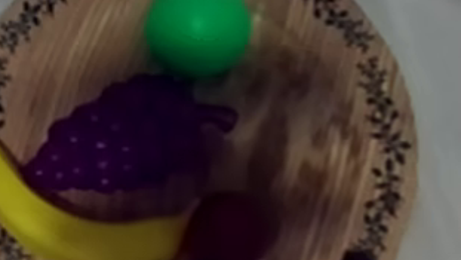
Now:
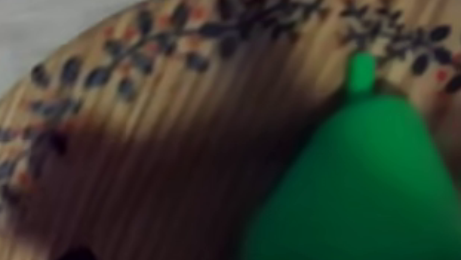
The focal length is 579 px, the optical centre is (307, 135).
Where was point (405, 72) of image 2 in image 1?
out of view
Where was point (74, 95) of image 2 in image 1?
out of view
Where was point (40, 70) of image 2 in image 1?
out of view
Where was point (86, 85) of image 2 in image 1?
out of view
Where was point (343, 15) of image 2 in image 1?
out of view
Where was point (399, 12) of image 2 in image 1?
out of view
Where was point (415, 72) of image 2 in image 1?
out of view
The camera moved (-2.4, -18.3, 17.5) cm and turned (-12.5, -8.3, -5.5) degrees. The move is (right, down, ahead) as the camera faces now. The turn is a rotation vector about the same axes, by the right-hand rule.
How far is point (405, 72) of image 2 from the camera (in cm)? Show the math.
In image 1: out of view, so can't triangulate
Depth ~ 17.9 cm
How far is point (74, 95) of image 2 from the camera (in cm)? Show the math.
In image 1: out of view, so can't triangulate
Depth ~ 16.5 cm
